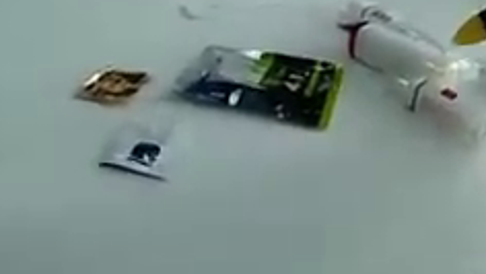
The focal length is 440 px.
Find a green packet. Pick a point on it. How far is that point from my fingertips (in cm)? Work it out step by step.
Where the fingertips would meet: pixel (226, 260), depth ≈ 12.4 cm
Green packet: pixel (283, 87), depth ≈ 43.4 cm
Forward = object depth − fingertip depth = 43.4 − 12.4 = 31.0 cm
Right of the fingertips ≈ 5.1 cm
Down from the fingertips ≈ -5.6 cm
Total distance = √(forward² + right² + down²) = √(31.0² + 5.1² + (-5.6)²) = 31.9 cm
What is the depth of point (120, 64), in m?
0.48
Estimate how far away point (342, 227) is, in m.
0.29
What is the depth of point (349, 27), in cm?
50.2
